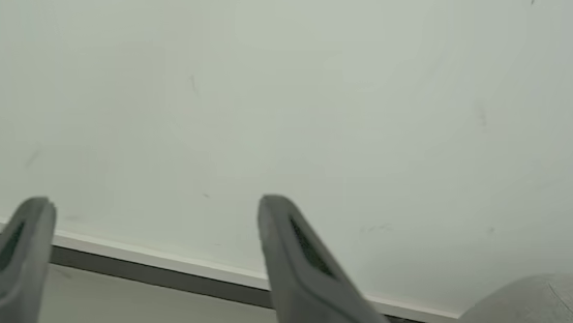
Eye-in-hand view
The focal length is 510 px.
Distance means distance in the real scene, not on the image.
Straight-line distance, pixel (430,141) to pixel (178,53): 41.0 cm.
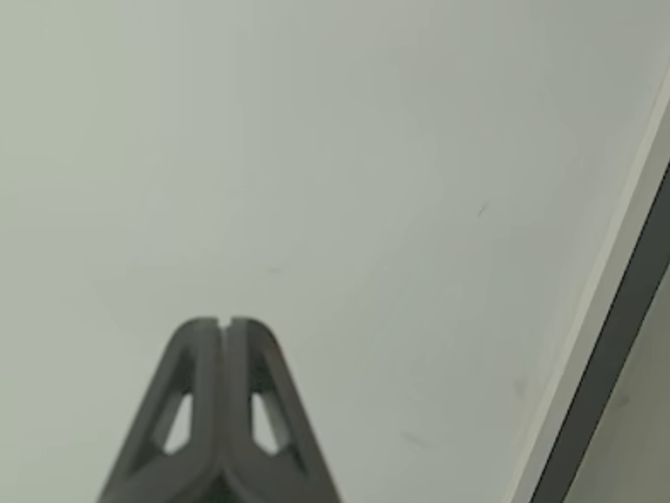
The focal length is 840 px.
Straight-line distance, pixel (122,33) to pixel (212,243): 20.2 cm.
